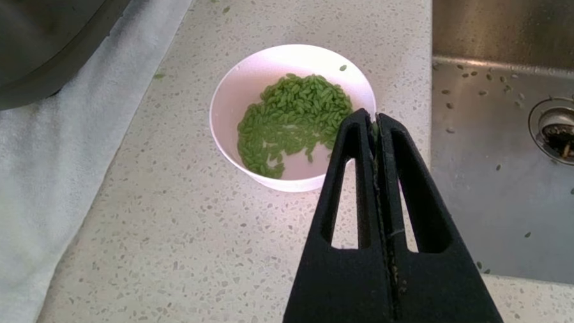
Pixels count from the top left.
Is the pale pink bowl @ [242, 98] less than 200 millimetres from the camera?
Options: No | Yes
No
Less than 700 millimetres between the lens and the white cloth @ [7, 168]?
Options: No | Yes
Yes
Tell me if the spot at pixel [150, 161] is beyond 200 millimetres from the camera.
Options: No | Yes
Yes
How far back from the lens is the spot at pixel [242, 129]?
Options: 331 millimetres | 469 millimetres
331 millimetres
Which lies at the greater depth: the spot at pixel [122, 56] or the spot at pixel [507, 175]?
Options: the spot at pixel [507, 175] | the spot at pixel [122, 56]
the spot at pixel [507, 175]
Need depth of the spot at pixel [228, 226] from the camera.
Options: 314 millimetres | 167 millimetres
314 millimetres
Camera-to-spot at pixel [479, 223] range?
Options: 516 millimetres | 822 millimetres | 324 millimetres | 203 millimetres
516 millimetres
How far do you reckon the white cloth @ [7, 168] is from the spot at pixel [150, 161]?
Options: 107 millimetres | 150 millimetres
107 millimetres
